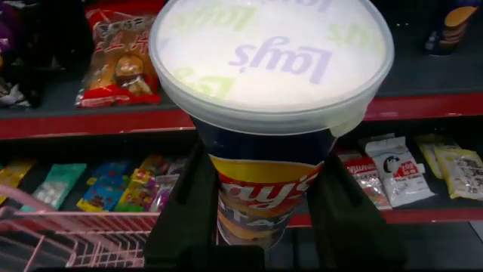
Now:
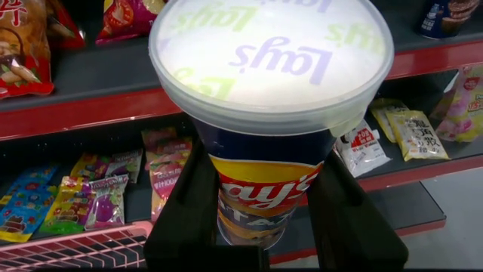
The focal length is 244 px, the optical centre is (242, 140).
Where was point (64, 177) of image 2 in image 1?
[135, 170]
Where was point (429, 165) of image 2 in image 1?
[479, 206]
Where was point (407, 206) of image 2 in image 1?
[454, 250]
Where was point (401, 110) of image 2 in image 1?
[452, 148]
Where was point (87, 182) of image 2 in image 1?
[154, 176]
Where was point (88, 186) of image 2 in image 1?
[154, 179]
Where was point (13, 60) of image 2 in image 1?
[138, 78]
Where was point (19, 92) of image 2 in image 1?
[137, 100]
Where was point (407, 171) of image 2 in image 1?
[455, 209]
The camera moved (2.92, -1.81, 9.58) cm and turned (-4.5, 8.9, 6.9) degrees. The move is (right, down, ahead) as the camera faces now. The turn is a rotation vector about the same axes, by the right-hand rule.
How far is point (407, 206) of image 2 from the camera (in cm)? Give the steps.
Match in image 1: (454, 250)
Lens distortion: small
With the camera's turn undone = (454, 250) rotated by (4.5, -8.9, -6.9) degrees = (399, 197)
Disparity in y = 197 - 206 = -9 px, too small to triangulate
Depth ~ 104.2 cm
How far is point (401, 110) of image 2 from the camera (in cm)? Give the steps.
Match in image 1: (452, 148)
Lens distortion: small
With the camera's turn undone = (452, 148) rotated by (4.5, -8.9, -6.9) degrees = (393, 108)
Disparity in x = 393 - 401 = -8 px, too small to triangulate
Depth ~ 82.4 cm
